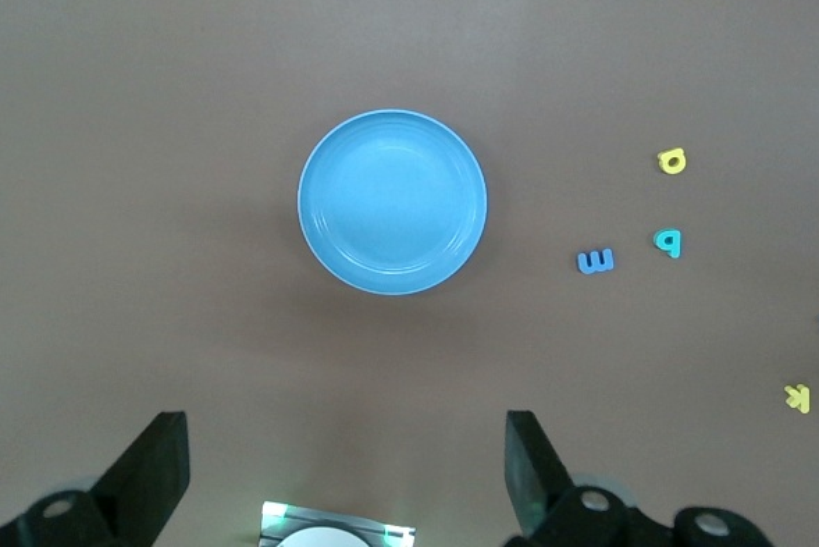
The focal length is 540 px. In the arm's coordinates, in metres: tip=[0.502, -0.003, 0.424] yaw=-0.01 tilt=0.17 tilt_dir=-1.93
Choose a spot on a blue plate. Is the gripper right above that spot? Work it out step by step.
Blue plate: pixel (392, 191)
Spot straight below the gripper: (395, 178)
Offset right in the picture ≈ -0.003 m
Offset up in the picture ≈ -0.014 m
Picture right, in the arm's axes = (cos(yaw), sin(yaw)) = (cos(-0.01), sin(-0.01)) = (1.000, -0.010)
Picture up, in the arm's axes = (-sin(yaw), cos(yaw)) = (0.010, 1.000)
Move = offset right × picture right + offset up × picture up = -0.003 × (1.000, -0.010) + (-0.014) × (0.010, 1.000) = (-0.003, -0.014) m
Goal = tip + move = (0.502, -0.003) + (-0.003, -0.014) = (0.499, -0.017) m
Distance to move = √((-0.003)² + (-0.014)²) = 0.014 m
Lined up (within 0.02 m)? 0.014 < 0.02, so yes
